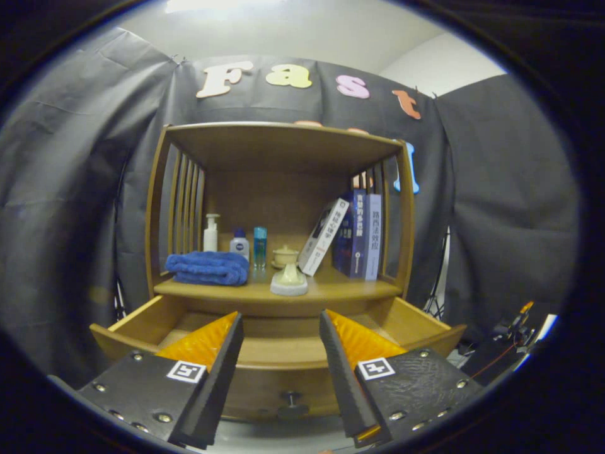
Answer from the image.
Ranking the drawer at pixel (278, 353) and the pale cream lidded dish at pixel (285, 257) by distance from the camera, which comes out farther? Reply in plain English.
Measured from the camera, the farther of the drawer at pixel (278, 353) and the pale cream lidded dish at pixel (285, 257) is the pale cream lidded dish.

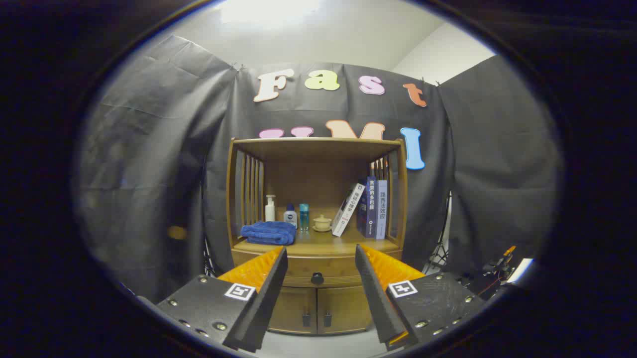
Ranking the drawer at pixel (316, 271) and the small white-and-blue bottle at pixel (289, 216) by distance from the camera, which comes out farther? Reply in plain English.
Measured from the camera, the farther of the drawer at pixel (316, 271) and the small white-and-blue bottle at pixel (289, 216) is the small white-and-blue bottle.

